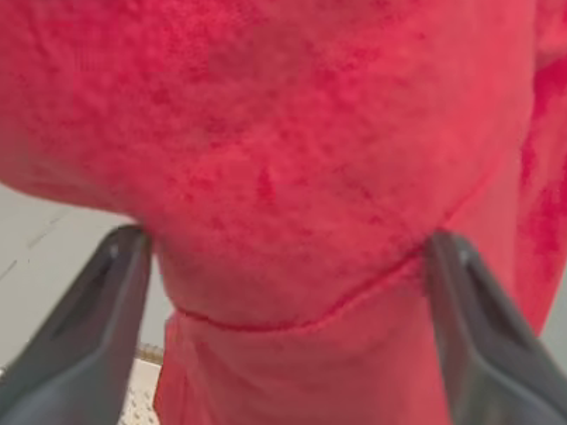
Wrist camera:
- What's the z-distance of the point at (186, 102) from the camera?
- about 3.6 inches
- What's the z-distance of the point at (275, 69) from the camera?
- about 3.7 inches
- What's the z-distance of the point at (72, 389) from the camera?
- about 3.0 inches
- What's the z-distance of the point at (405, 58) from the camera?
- about 3.8 inches
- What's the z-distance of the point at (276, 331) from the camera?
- about 4.5 inches
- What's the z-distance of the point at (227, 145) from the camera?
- about 3.8 inches
